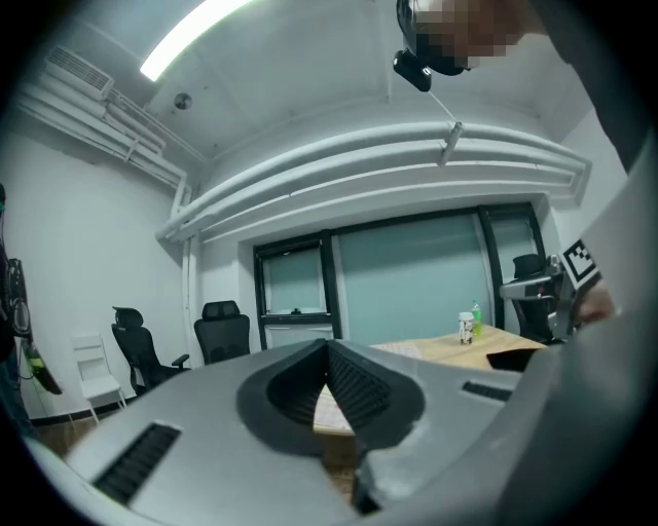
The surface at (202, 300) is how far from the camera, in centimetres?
163.3 cm
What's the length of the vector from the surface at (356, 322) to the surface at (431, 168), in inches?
61.1 in
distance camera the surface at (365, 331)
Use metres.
1.460 m
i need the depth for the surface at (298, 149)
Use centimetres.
82.6 cm
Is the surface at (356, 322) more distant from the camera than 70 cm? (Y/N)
Y
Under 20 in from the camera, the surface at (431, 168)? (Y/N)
N
